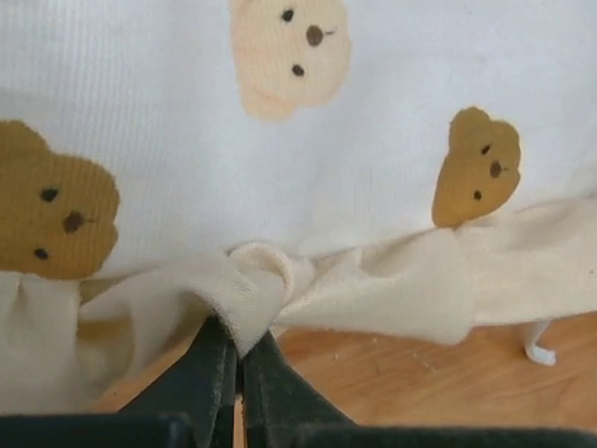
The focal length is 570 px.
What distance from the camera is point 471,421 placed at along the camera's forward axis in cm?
36.1

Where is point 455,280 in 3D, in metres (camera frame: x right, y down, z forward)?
(0.045, 0.016, 0.167)

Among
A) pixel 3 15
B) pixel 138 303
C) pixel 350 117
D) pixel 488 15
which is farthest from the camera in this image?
pixel 488 15

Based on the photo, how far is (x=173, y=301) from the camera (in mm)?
119

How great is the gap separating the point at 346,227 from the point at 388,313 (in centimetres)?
2.6

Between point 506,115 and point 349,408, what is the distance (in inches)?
7.72

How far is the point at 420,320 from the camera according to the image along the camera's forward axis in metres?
0.160

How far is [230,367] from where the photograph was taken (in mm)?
103

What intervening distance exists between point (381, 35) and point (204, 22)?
5.4cm

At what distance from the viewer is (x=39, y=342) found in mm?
115

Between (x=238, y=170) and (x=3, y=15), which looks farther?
(x=238, y=170)

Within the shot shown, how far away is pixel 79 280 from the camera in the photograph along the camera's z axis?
121mm

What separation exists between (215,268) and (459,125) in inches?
3.69

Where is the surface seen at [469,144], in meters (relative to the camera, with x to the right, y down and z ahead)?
(0.052, -0.024, 0.181)

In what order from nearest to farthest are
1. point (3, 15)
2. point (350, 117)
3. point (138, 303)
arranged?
1. point (3, 15)
2. point (138, 303)
3. point (350, 117)

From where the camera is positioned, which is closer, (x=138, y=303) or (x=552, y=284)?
(x=138, y=303)

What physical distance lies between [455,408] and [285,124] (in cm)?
27.5

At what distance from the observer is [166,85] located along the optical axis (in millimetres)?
120

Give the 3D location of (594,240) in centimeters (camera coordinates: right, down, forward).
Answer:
(9.5, 0.6, 19.2)

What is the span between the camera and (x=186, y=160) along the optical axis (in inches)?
4.94

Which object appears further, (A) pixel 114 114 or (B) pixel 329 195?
(B) pixel 329 195

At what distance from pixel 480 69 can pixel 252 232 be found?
90 mm

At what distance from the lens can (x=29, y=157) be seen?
109 millimetres
